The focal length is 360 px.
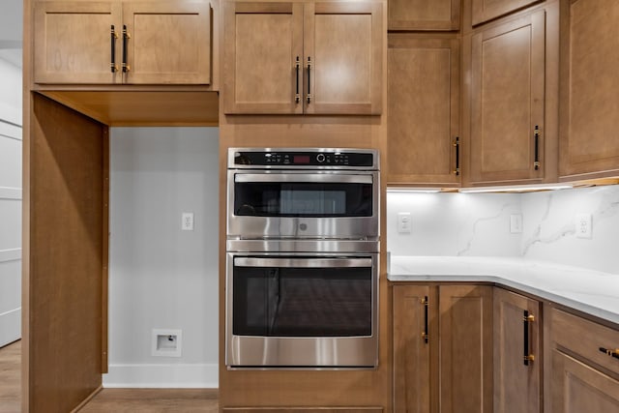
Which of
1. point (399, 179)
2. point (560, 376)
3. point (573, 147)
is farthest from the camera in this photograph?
point (399, 179)

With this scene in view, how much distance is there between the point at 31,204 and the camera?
66.9 inches

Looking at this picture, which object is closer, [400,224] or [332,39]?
[332,39]

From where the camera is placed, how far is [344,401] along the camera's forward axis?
1.68m

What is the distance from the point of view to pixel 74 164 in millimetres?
2037

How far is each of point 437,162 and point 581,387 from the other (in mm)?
1210

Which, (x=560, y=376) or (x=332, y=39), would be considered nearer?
(x=560, y=376)

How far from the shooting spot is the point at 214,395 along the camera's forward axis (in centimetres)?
229

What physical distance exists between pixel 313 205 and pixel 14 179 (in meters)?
3.24

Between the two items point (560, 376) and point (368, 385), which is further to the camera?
point (368, 385)

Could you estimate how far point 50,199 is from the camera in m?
1.83

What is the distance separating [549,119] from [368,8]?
100cm

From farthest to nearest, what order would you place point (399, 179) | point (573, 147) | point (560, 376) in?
1. point (399, 179)
2. point (573, 147)
3. point (560, 376)

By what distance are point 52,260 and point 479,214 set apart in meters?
2.44

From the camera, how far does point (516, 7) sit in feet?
5.97

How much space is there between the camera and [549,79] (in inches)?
67.4

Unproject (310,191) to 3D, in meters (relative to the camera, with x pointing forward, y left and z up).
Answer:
(1.67, -0.01, 0.07)

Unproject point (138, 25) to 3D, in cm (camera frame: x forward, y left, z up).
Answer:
(166, 78, 83)

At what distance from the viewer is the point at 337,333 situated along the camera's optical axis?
5.52 ft

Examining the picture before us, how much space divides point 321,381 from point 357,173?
98 cm

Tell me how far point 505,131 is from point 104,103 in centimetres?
210

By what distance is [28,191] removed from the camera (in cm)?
169

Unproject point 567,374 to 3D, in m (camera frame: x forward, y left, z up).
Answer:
(1.31, -0.93, -0.61)
